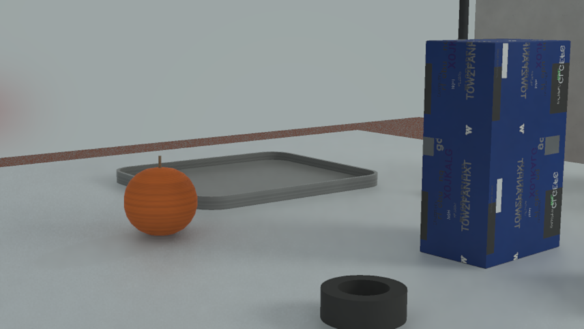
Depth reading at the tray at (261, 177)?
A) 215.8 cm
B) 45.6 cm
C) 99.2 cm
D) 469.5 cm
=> C)
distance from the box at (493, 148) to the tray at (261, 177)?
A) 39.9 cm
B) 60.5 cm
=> A)
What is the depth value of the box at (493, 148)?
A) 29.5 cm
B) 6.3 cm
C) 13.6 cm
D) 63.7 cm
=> D)
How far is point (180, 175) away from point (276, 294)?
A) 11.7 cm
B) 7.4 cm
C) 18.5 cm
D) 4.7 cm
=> C)
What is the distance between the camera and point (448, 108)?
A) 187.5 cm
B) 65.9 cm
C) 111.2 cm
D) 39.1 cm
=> B)
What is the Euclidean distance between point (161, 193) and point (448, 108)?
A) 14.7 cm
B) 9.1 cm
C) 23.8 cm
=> C)
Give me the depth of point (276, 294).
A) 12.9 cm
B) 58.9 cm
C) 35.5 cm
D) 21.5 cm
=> B)
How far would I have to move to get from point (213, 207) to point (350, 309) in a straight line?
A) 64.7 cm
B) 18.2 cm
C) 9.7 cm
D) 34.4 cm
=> D)
